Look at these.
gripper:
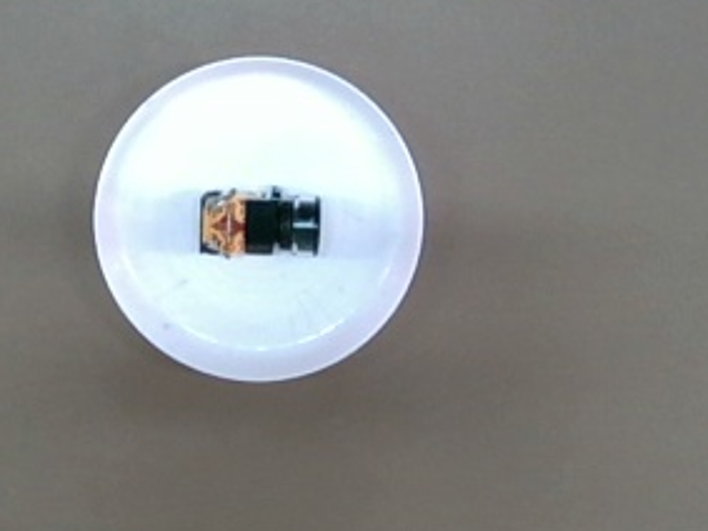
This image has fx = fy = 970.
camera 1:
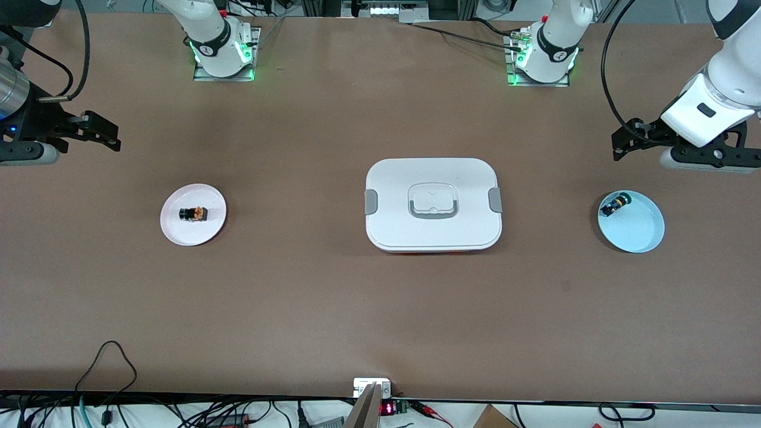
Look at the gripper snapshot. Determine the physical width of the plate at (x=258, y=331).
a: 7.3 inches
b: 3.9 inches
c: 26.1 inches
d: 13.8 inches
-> a
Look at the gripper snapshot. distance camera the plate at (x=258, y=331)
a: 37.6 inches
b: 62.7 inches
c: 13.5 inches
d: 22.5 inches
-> d
